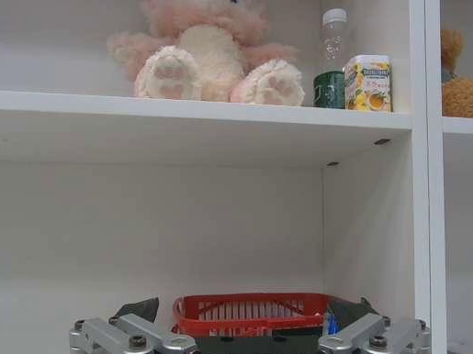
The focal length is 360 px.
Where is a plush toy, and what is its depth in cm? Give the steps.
Location: (204, 52)
Endpoints: (108, 44), (294, 54)
Size in pixels = √((294 − 108)² + (54 − 44)²) = 186 px
Physical size ≈ 24.7 cm
Depth = focal length × physical size / size in pixels = 360 × 24.7 / 186 = 47.8 cm
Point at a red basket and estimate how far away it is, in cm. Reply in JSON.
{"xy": [298, 309], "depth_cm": 59.2}
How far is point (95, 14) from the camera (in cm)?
57.1
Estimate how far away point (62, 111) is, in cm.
33.3
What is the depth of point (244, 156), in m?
0.518
